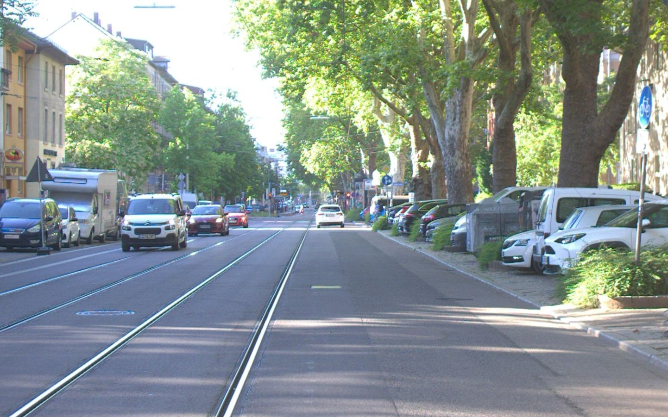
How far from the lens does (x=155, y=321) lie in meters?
20.1

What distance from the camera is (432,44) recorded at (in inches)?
2480

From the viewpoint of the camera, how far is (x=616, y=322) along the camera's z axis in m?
20.6

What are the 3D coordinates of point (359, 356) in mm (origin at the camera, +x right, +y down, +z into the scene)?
(251, 1432, 15492)

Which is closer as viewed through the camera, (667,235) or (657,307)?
(657,307)

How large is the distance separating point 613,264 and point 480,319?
8.24 feet

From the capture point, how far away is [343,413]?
11300 millimetres

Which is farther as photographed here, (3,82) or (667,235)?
(3,82)

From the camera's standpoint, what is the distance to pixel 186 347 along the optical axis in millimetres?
16659

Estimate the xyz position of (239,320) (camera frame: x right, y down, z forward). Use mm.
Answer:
(-1193, 1415, 20111)

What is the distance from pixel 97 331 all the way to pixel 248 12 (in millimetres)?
60683

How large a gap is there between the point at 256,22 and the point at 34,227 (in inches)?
1187

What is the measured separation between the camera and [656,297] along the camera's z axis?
21.9 meters

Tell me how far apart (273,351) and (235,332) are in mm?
2446

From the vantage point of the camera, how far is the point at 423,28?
208 ft

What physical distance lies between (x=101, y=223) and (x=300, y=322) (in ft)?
140

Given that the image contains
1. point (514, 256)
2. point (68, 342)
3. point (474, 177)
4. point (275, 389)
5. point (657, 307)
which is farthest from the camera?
point (474, 177)

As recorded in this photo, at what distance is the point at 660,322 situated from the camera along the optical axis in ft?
65.7

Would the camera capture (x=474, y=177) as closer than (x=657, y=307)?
No

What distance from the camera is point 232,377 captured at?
13.7m

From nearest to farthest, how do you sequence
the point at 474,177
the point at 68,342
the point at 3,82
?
1. the point at 68,342
2. the point at 474,177
3. the point at 3,82

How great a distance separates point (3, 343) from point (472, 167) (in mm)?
46570

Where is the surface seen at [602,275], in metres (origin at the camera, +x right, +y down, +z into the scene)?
(3.80, 0.94, 22.41)
